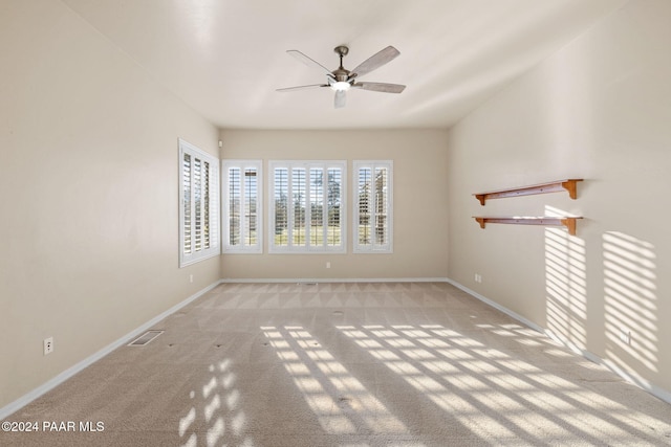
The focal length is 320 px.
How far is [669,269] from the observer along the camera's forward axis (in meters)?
2.21

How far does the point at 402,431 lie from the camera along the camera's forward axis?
192 cm

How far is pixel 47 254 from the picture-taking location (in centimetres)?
243

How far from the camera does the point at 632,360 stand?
248 centimetres

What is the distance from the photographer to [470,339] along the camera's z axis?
335 cm

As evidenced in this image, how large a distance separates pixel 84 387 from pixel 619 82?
4873mm

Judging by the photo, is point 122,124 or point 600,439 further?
point 122,124

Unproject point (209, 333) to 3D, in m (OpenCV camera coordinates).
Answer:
(-1.43, 1.24, 3.56)

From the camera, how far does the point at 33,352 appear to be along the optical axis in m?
2.29

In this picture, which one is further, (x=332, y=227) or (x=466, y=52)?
(x=332, y=227)

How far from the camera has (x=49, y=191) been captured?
245 cm

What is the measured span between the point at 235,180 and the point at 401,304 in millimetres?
3897

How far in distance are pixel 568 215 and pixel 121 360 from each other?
14.7 feet

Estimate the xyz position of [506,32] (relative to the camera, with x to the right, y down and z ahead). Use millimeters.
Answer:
(1599, -1779, 2941)

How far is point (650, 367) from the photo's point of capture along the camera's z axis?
92.7 inches

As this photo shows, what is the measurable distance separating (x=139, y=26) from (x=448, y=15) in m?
2.74

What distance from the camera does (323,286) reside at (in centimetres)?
586

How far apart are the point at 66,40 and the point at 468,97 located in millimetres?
4590

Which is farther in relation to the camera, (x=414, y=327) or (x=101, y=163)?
(x=414, y=327)

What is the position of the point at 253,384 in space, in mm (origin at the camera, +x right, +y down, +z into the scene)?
(-641, 1258, 2457)

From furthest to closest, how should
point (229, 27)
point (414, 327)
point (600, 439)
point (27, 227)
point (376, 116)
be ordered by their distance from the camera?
point (376, 116) → point (414, 327) → point (229, 27) → point (27, 227) → point (600, 439)

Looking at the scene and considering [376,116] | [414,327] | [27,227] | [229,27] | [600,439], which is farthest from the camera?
[376,116]

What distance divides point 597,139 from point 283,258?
5.01 metres
